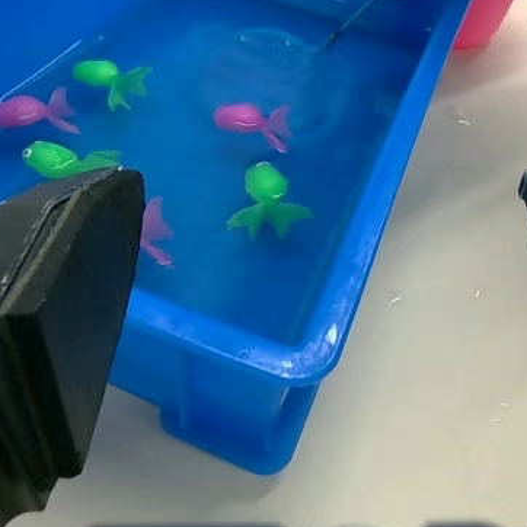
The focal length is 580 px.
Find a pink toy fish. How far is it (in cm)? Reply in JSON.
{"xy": [236, 117], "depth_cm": 27.9}
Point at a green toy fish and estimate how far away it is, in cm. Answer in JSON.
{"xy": [56, 160], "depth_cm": 22.4}
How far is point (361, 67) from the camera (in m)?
0.34
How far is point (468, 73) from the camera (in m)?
0.38
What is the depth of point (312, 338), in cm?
15.0
